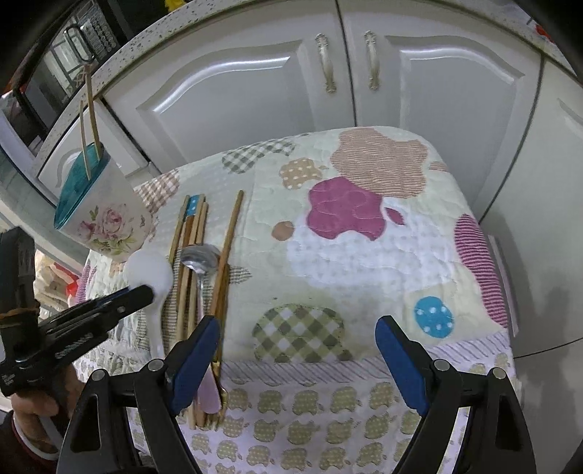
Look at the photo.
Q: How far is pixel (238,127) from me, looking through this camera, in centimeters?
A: 35.5
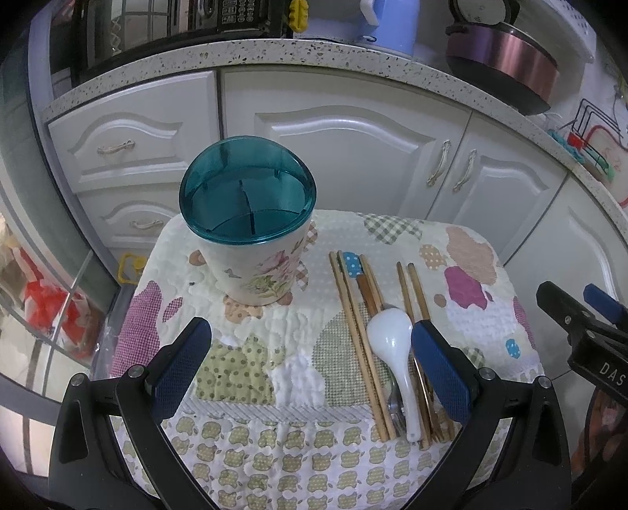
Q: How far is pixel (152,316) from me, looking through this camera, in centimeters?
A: 23.0
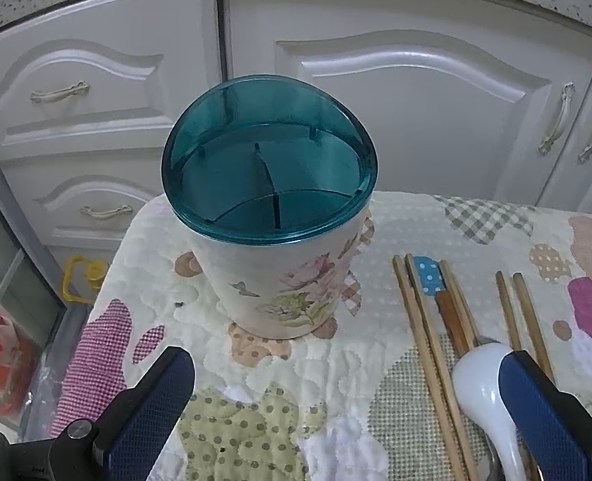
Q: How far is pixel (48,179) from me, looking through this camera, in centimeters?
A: 50.7
